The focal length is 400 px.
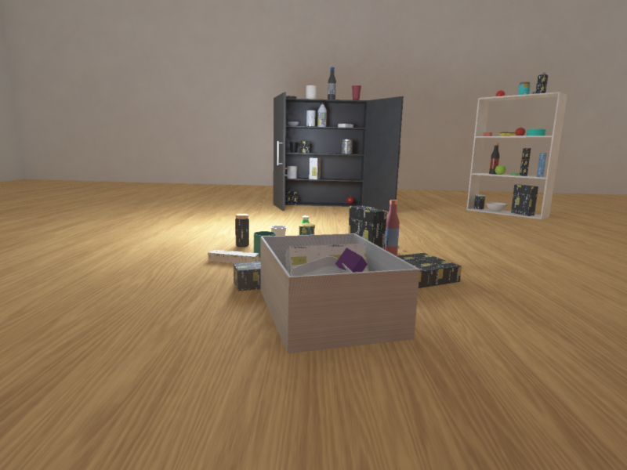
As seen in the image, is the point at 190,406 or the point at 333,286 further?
the point at 333,286

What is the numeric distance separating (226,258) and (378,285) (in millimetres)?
788

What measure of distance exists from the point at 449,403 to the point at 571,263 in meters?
1.26

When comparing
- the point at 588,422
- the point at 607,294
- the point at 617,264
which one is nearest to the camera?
the point at 588,422

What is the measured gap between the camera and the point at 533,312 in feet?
3.65

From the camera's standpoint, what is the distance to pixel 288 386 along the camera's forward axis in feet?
2.41

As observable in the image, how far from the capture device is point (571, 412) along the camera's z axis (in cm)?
68.2

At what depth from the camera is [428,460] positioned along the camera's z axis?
0.57 metres

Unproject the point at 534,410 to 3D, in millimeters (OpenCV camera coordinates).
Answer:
(378, 299, 686)

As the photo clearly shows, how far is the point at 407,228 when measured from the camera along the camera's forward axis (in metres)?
2.31

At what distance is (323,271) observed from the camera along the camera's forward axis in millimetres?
1025

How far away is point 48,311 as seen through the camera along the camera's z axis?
3.408 ft

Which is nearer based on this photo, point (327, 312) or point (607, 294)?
point (327, 312)

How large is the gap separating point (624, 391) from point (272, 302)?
748 mm

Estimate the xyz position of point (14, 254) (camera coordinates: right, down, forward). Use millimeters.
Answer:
(-1164, 75, 1563)

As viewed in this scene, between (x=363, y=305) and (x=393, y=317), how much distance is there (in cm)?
8.4

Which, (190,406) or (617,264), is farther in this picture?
(617,264)

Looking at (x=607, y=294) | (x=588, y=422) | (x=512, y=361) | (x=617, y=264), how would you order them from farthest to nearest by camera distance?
1. (x=617, y=264)
2. (x=607, y=294)
3. (x=512, y=361)
4. (x=588, y=422)

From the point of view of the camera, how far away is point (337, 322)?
872 mm

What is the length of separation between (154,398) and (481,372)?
61.8cm

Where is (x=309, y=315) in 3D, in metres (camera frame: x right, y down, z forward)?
(-0.009, 0.170, 0.850)

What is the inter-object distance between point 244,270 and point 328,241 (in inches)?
10.72

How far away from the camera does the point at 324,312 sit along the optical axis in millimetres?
858
